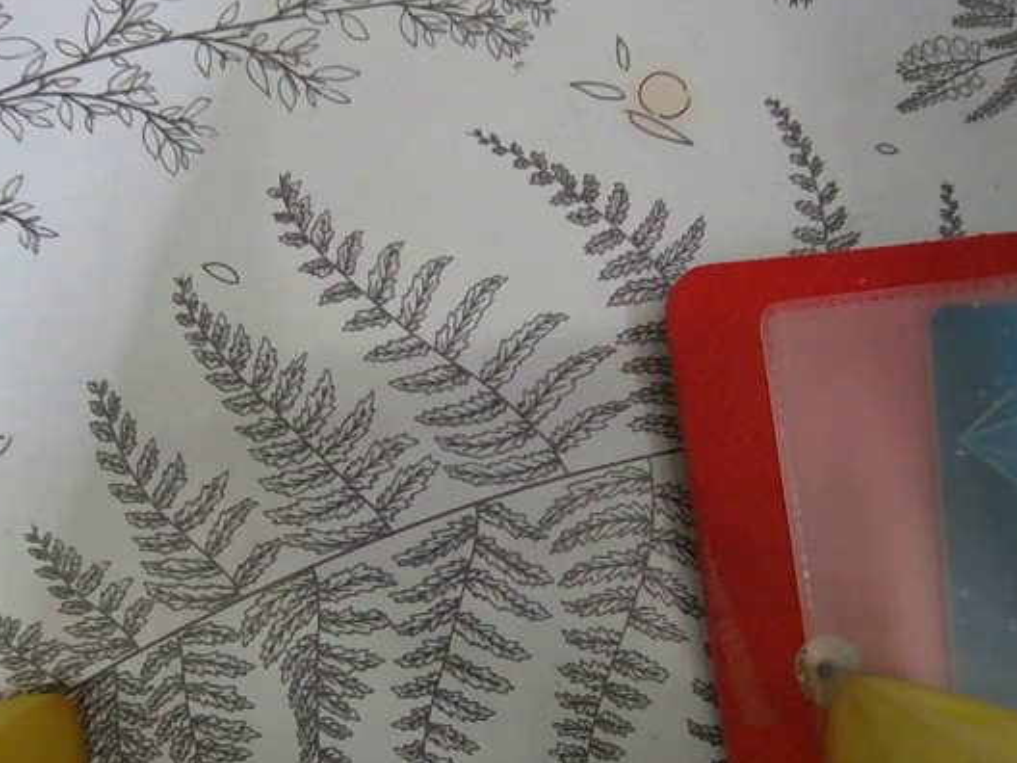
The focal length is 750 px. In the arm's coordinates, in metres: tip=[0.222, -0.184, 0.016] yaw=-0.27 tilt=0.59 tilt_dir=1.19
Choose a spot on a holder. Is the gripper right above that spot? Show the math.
Holder: pixel (721, 565)
Where the gripper would land: (449, 715)
Error right in the image ≈ 0.035 m
Error up in the image ≈ 0.019 m
Image right, in the arm's axes = (cos(yaw), sin(yaw)) = (cos(-0.27), sin(-0.27)) = (0.964, -0.267)
Image up, in the arm's axes = (-sin(yaw), cos(yaw)) = (0.267, 0.964)
Move = error right × image right + error up × image up = 0.035 × (0.964, -0.267) + 0.019 × (0.267, 0.964) = (0.039, 0.009) m
Goal = tip + move = (0.222, -0.184) + (0.039, 0.009) = (0.261, -0.175) m
Length of the move = √(0.039² + 0.009²) = 0.040 m
Lined up (within 0.02 m)? 0.040 ≥ 0.02, so no
